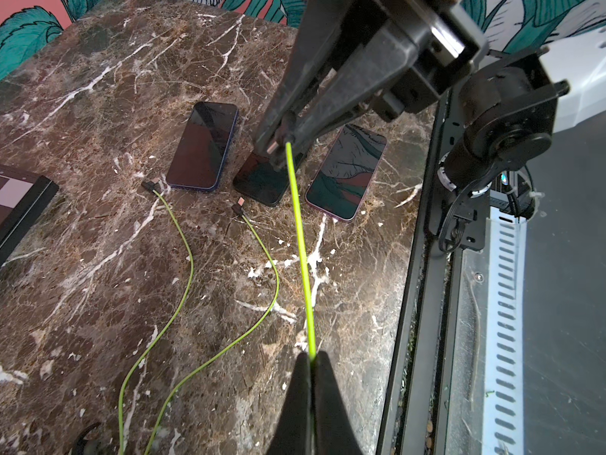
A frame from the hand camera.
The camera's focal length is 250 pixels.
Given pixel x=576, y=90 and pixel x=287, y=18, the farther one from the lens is pixel x=287, y=18.
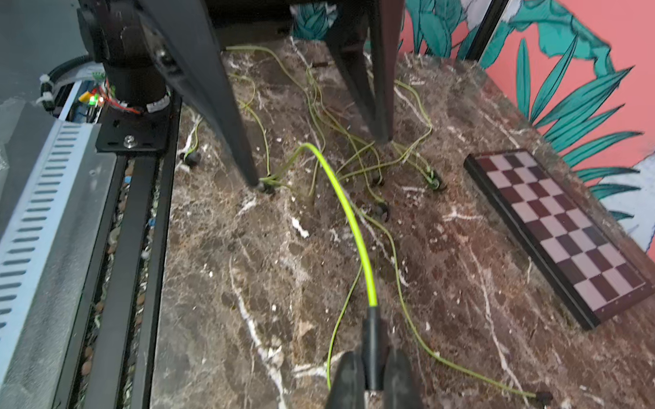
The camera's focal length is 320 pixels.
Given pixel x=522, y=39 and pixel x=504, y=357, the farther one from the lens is pixel x=522, y=39.
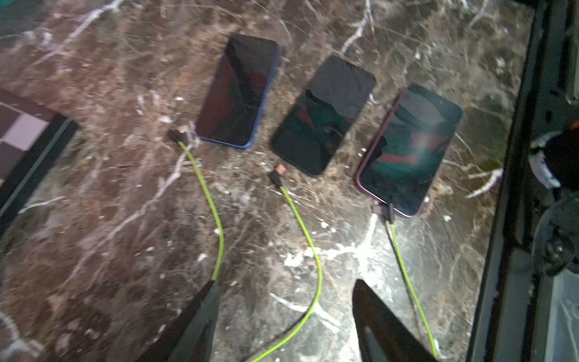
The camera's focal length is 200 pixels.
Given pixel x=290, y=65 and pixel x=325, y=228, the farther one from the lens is pixel x=290, y=65.
